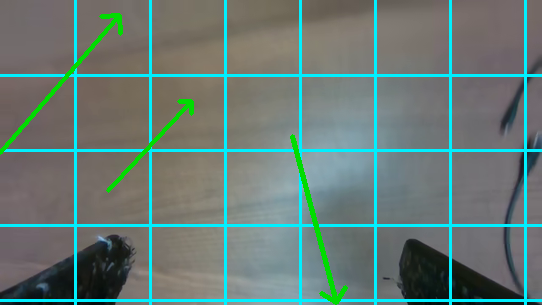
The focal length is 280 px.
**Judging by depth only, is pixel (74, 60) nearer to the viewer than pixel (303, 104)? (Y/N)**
N

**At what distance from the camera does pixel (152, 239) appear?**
16.8 in

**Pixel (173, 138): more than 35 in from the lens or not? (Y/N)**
N

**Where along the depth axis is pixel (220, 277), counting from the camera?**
15.4 in

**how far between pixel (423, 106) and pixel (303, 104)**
6.1 in

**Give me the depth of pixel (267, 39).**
16.6 in

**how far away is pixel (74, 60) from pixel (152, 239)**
14.6 in

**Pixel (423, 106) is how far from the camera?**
14.0 in

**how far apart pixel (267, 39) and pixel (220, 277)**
14.2 in

